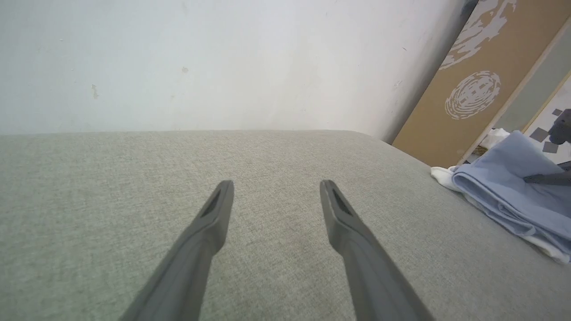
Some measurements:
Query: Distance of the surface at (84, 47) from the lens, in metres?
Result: about 0.277 metres
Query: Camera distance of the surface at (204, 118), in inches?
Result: about 17.1 inches
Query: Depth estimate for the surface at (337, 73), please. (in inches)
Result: about 22.7 inches
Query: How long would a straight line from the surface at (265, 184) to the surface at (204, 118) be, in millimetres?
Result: about 313 millimetres
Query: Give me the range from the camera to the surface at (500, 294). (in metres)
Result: about 0.160 metres
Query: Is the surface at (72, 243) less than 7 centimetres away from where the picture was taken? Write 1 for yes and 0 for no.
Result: 0
